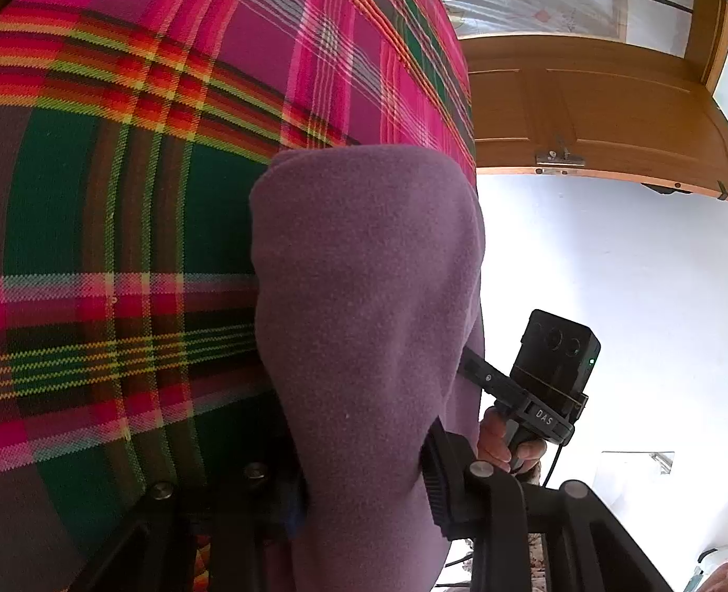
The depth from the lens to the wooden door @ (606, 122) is 872 millimeters.
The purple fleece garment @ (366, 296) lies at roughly 79 millimeters from the camera.
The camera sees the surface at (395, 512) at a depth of 79 millimeters.
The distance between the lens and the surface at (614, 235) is 1065 millimeters.
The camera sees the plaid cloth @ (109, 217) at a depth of 64 millimeters.
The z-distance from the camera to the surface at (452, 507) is 63 millimeters.
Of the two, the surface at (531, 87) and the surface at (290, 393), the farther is the surface at (531, 87).
